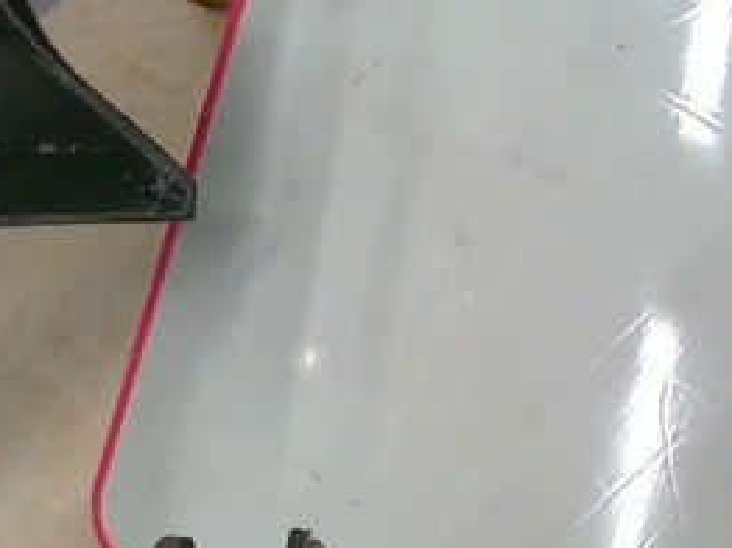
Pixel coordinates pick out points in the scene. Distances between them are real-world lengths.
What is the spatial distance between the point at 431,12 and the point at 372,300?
9.2cm

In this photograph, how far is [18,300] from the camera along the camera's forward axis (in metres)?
0.602

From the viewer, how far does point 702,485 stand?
0.939 feet

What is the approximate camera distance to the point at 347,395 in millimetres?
367

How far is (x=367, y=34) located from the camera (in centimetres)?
37.6

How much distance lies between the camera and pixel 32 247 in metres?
0.625

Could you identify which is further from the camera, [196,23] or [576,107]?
[196,23]

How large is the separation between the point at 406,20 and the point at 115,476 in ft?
0.710

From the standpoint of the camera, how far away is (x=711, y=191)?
0.294m

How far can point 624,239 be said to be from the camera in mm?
308

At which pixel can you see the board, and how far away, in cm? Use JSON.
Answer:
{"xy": [725, 205], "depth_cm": 29.1}

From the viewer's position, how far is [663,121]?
12.00 inches

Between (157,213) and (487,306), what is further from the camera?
(157,213)

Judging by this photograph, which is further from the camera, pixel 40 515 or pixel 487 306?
pixel 40 515

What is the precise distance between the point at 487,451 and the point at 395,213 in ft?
0.275

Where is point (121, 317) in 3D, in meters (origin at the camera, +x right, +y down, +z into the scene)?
(-0.127, 0.023, 0.564)

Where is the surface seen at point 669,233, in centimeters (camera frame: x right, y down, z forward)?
(8.0, -1.0, 30.0)

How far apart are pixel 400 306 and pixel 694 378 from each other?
10.0cm
